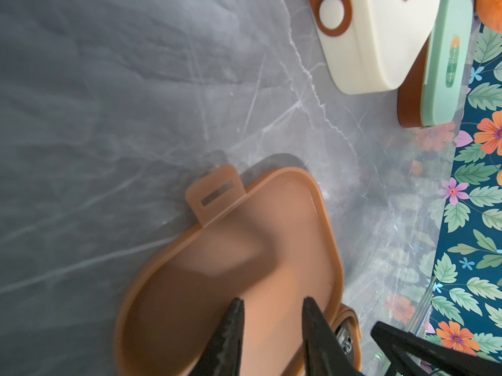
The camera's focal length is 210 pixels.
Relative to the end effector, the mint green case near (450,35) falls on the right.
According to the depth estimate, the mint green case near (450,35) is 17 cm from the camera.
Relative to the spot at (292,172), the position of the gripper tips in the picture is lower.
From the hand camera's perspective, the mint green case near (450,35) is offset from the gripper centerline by 12 cm up.
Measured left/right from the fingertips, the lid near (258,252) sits 1 cm to the left.
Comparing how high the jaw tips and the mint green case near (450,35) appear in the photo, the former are lower.
